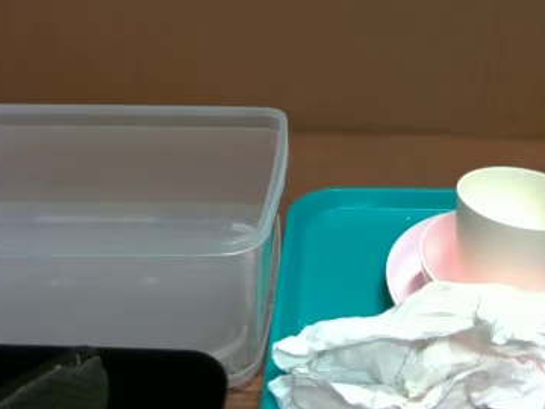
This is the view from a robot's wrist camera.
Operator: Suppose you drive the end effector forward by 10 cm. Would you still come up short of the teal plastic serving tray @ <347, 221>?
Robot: yes
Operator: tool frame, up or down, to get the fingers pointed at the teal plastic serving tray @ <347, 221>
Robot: down
